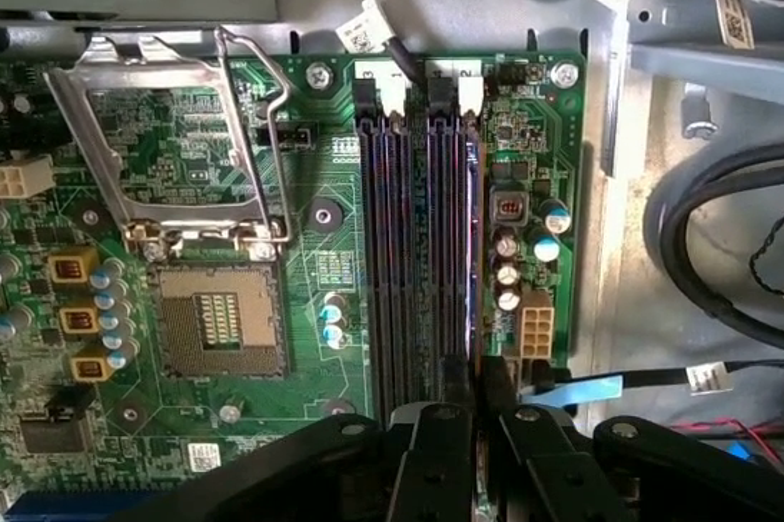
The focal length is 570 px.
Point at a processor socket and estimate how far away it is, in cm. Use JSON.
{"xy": [213, 322], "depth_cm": 19.0}
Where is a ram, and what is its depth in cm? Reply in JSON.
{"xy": [474, 250], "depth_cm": 16.7}
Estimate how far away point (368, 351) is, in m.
0.194
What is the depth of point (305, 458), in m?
0.096
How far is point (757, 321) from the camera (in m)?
0.192
